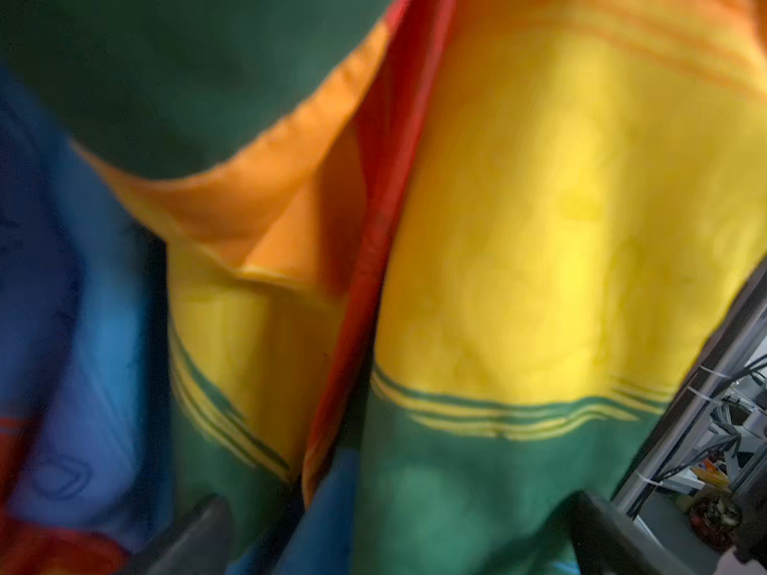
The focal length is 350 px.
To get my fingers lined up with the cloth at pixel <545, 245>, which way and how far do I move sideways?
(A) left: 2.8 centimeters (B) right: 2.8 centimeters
(B) right: 2.8 centimeters
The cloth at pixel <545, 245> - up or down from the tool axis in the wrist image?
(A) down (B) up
(B) up
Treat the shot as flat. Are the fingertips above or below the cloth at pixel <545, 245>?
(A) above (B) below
(B) below
